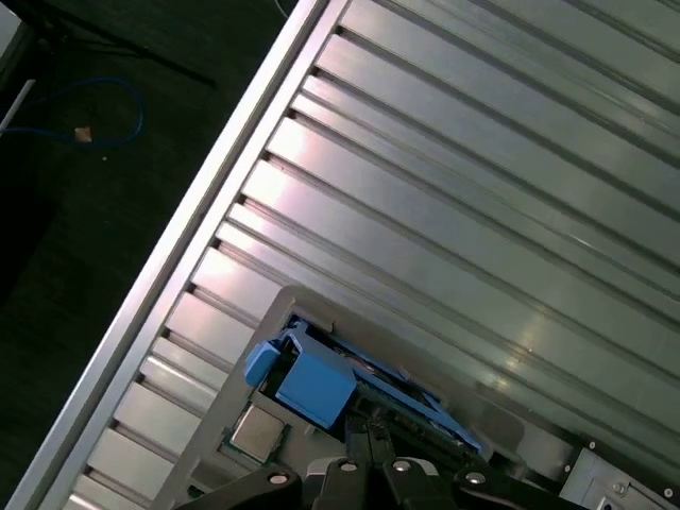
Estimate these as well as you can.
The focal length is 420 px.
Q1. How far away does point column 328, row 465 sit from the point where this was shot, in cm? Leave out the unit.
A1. 11.4

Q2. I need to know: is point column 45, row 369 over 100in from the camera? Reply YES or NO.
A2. NO

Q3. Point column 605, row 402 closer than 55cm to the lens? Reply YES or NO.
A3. YES

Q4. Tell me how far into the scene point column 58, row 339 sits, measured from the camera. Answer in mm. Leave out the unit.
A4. 1129

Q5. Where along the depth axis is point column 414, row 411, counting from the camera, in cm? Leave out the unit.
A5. 20.1

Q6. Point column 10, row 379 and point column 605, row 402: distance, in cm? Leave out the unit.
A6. 137.6

